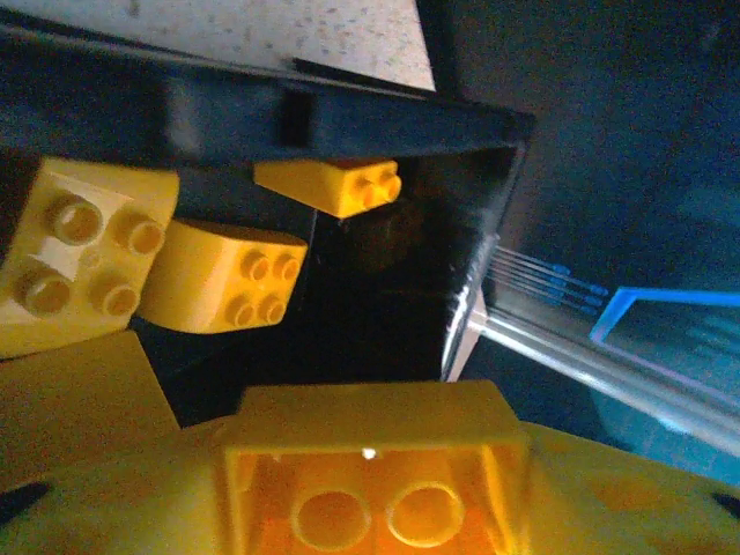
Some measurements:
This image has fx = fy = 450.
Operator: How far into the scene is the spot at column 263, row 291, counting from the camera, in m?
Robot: around 0.151 metres
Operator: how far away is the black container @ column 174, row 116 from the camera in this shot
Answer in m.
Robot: around 0.040 metres
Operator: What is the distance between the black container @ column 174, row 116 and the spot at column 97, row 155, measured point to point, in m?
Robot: around 0.007 metres
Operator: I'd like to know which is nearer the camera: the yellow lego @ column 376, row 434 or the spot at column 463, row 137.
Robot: the yellow lego @ column 376, row 434
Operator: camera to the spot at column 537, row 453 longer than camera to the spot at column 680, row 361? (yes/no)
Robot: no
